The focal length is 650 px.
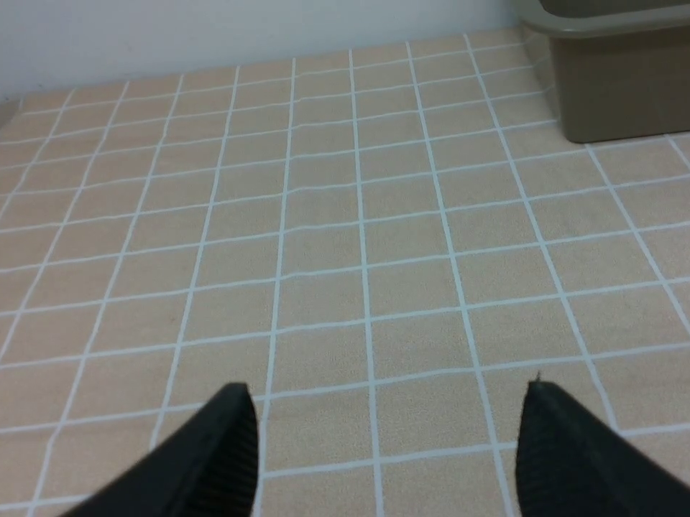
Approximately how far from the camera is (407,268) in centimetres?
35.1

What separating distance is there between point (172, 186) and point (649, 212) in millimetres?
298

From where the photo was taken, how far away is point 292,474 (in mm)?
270

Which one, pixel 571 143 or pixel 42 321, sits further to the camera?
pixel 571 143

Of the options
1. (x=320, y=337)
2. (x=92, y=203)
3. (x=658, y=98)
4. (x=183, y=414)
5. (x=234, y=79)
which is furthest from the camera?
(x=234, y=79)

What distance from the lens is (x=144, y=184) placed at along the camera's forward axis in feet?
1.473

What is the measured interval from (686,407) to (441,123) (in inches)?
10.07

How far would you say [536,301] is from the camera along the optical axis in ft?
1.046

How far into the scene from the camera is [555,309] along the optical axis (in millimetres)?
314

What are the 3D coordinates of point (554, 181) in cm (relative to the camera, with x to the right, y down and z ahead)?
(12.6, -4.6, 38.5)

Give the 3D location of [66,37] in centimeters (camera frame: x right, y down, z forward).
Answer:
(-23.2, -18.5, 55.8)

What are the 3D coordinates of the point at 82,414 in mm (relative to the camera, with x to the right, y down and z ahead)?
(-123, 73, 310)

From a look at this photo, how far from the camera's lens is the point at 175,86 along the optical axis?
55.0 centimetres

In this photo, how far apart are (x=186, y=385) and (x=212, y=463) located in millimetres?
234

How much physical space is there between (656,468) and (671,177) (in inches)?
13.11

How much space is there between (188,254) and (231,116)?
156 mm

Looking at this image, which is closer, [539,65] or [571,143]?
[571,143]

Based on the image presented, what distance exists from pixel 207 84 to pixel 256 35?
0.060 metres

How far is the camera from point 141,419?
0.303 meters

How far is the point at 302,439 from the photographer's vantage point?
11.10 inches

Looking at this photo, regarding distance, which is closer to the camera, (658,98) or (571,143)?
(658,98)

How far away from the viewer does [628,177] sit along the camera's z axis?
37.8 cm

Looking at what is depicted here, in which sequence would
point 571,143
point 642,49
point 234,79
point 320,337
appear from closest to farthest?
point 320,337, point 642,49, point 571,143, point 234,79
